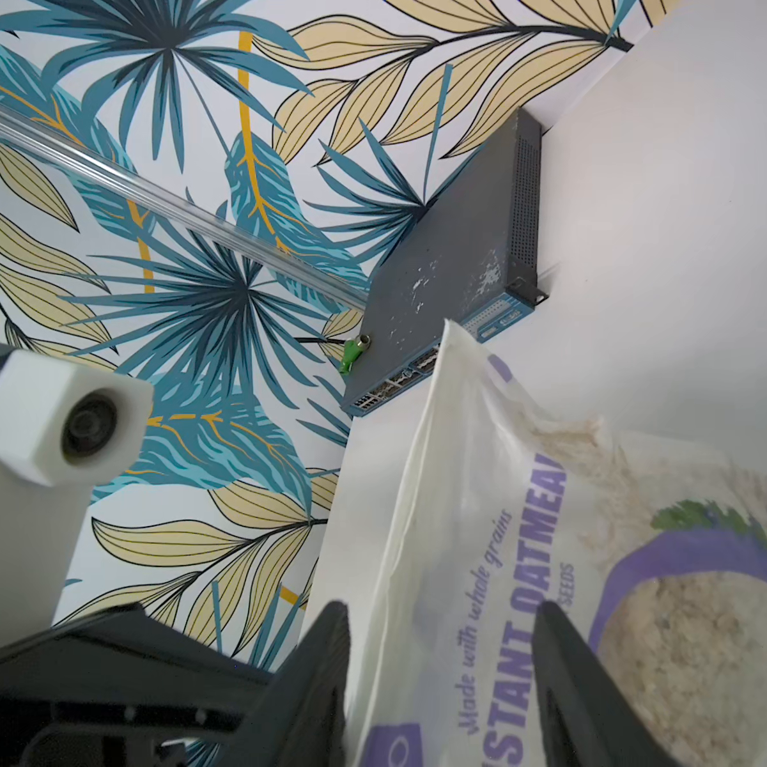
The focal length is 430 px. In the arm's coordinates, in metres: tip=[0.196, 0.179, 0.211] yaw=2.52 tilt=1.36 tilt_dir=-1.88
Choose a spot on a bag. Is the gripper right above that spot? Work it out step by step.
Bag: at (625, 525)
Going straight down, the gripper lands at: (663, 670)
Offset right in the image ≈ 0.010 m (as if seen from straight overhead; perspective puts the point's pixel left of the landing spot)
Offset up in the image ≈ 0.034 m
Image right, in the arm's axes = (cos(yaw), sin(yaw)) = (cos(2.52), sin(2.52)) = (-0.813, 0.582)
Image up, in the arm's axes = (-sin(yaw), cos(yaw)) = (-0.582, -0.813)
Move = offset right · image right + offset up · image up = 0.010 · (-0.813, 0.582) + 0.034 · (-0.582, -0.813) = (-0.028, -0.022) m
Goal = tip + move = (0.196, 0.179) + (-0.028, -0.022) = (0.168, 0.157) m
Length of the move = √((-0.028)² + (-0.022)²) = 0.036 m
Lined up (within 0.02 m)? 0.036 ≥ 0.02, so no
